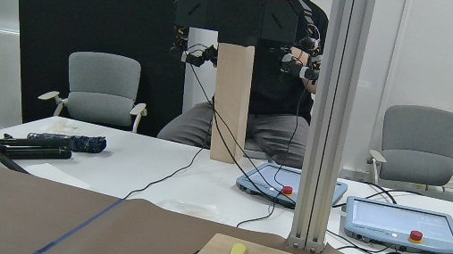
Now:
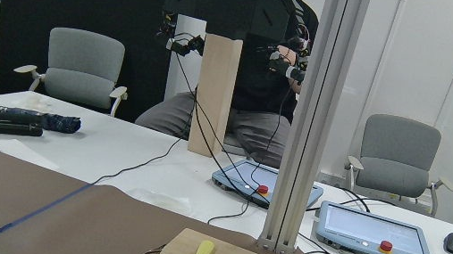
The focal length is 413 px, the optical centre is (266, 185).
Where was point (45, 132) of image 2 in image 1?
[73, 154]
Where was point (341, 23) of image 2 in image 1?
[350, 20]
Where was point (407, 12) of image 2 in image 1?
out of view
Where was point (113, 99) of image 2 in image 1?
[134, 116]
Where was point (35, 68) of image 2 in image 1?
[57, 93]
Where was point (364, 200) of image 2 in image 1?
[389, 192]
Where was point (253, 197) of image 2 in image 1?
[278, 198]
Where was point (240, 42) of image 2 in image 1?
[252, 48]
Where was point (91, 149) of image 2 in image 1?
[118, 166]
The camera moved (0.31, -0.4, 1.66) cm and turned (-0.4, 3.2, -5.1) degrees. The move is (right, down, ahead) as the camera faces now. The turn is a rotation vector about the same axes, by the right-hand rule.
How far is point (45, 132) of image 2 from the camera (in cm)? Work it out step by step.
Same point in image 1: (73, 154)
Lens distortion: small
Without the rotation = (73, 154) rotated by (0.4, -3.2, 5.1) degrees = (48, 132)
Disparity in x = 48 - 45 = 3 px, too small to triangulate
Depth ≈ 128.3 cm
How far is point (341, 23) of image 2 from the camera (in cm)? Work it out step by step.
Same point in image 1: (350, 20)
Lens distortion: small
Without the rotation = (350, 20) rotated by (0.4, -3.2, 5.1) degrees = (341, 25)
Disparity in y = 25 - 23 = 2 px, too small to triangulate
Depth ≈ 59.9 cm
